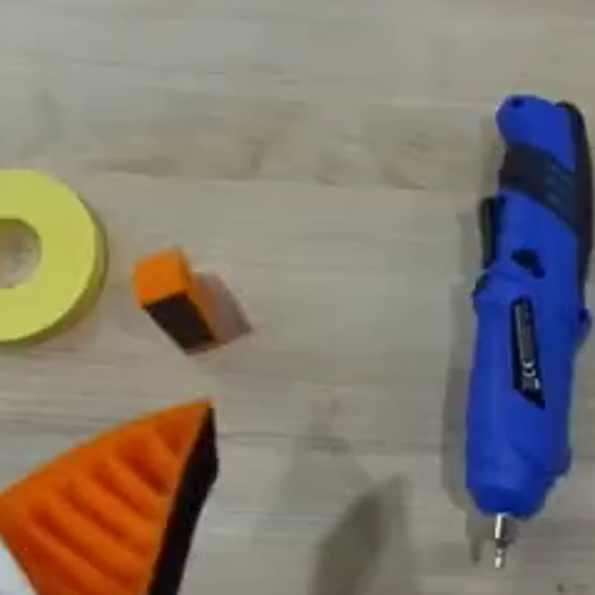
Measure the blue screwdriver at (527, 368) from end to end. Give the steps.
True size ≈ 20.2 cm
Edge pixels: (518, 522), (543, 100)
Apparent size = √((543 - 518)² + (522 - 100)²) = 423 px
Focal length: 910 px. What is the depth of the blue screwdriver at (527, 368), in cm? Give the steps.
Depth = focal length × true size / apparent size = 910 × 20.2 / 423 = 43.5 cm
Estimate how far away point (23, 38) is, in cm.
48.6
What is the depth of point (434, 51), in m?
0.484
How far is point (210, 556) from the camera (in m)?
0.427
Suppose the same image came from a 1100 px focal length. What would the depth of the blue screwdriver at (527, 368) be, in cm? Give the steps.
Depth = focal length × true size / apparent size = 1100 × 20.2 / 423 = 52.5 cm
